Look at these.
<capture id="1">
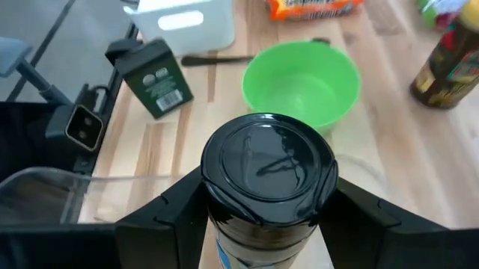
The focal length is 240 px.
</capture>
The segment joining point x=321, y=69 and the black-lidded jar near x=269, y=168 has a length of 0.24 m.
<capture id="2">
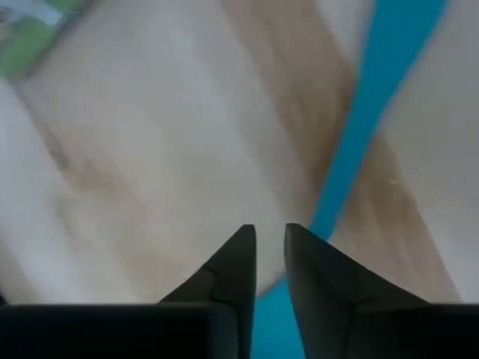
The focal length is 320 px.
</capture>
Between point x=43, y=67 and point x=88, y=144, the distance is 0.04 m.
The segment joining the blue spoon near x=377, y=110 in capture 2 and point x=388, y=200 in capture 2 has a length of 0.03 m.
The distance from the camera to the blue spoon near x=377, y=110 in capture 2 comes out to 0.10 m.
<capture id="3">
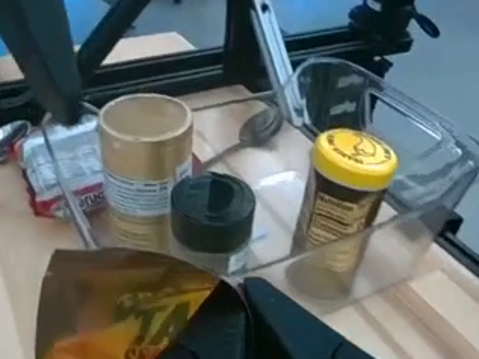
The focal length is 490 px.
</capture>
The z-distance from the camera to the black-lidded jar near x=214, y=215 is 0.25 m.
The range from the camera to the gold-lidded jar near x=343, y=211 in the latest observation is 0.29 m.
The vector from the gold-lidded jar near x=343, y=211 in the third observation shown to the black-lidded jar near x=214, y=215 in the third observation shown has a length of 0.09 m.
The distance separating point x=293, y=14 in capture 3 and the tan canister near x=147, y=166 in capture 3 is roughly 2.76 m.
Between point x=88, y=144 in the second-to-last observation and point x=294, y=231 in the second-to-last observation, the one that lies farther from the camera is point x=88, y=144 in the second-to-last observation.
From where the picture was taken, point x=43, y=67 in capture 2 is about 0.14 m away.
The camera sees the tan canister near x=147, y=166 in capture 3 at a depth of 0.30 m.
